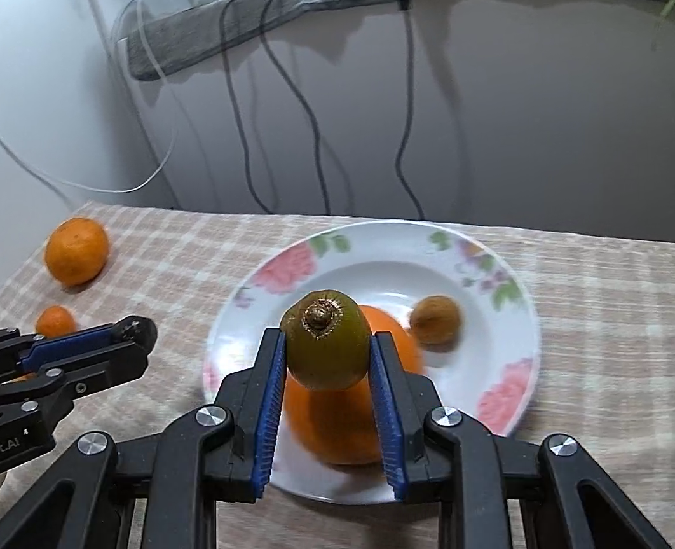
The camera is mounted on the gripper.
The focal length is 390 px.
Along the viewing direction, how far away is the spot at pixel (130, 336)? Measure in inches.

Approx. 6.8 in

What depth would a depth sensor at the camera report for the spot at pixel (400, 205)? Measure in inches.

Approx. 20.5 in

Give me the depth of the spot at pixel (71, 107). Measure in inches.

Approx. 17.1 in

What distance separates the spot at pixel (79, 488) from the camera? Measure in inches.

Approx. 2.1 in

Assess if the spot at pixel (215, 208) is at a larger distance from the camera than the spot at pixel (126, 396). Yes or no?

Yes

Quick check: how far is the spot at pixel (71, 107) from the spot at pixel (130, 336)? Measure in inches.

Approx. 18.6 in

